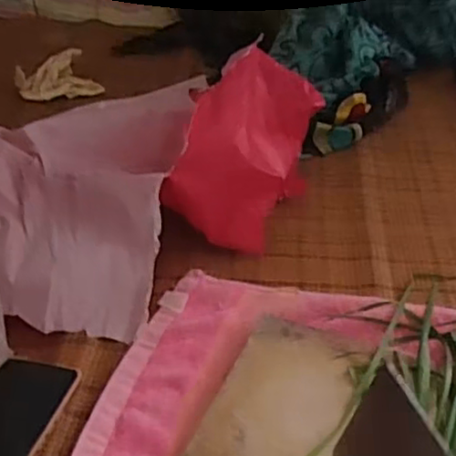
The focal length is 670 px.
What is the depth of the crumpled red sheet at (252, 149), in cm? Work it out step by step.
Opposite edges: (276, 60), (210, 242)
True span ≈ 22.0 cm
Span in pixels = √((276 − 210)² + (242 − 60)²) = 194 px
Depth = focal length × true span ÷ span in pixels = 670 × 22.0 ÷ 194 = 76.0 cm
